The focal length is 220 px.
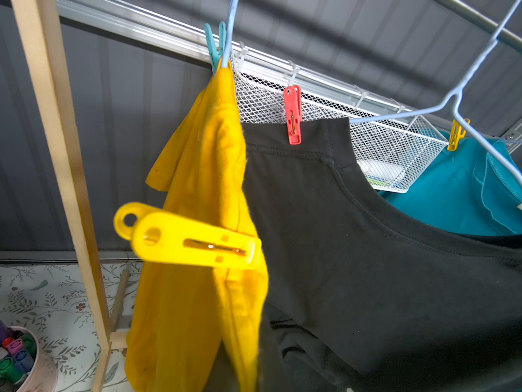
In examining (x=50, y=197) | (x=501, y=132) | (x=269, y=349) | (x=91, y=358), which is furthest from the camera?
(x=501, y=132)

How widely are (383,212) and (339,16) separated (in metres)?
0.28

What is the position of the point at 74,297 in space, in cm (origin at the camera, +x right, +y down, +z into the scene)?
(-37.1, 18.8, 40.9)

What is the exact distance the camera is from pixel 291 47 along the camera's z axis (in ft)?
1.11

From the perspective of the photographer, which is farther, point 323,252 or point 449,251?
point 323,252

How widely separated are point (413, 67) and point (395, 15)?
0.11m

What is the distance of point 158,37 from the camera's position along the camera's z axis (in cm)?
26.9

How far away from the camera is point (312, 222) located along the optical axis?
27.3 cm

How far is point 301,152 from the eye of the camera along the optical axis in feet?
0.79

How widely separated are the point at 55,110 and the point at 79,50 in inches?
9.02

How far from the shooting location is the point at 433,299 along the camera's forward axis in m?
0.27

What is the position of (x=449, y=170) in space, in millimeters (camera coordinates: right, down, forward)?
(338, -43, 421)

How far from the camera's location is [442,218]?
16.66 inches

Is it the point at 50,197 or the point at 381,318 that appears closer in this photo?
the point at 381,318

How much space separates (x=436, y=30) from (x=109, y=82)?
53.0 cm

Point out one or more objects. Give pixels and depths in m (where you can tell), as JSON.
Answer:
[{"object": "teal clothespin", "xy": [216, 57]}, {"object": "yellow clothespin", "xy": [190, 243]}, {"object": "mustard t-shirt", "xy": [203, 162]}, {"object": "red clothespin", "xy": [292, 115], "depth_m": 0.223}]

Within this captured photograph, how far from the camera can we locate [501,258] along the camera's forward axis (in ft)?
0.73

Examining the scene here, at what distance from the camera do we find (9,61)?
0.838 ft
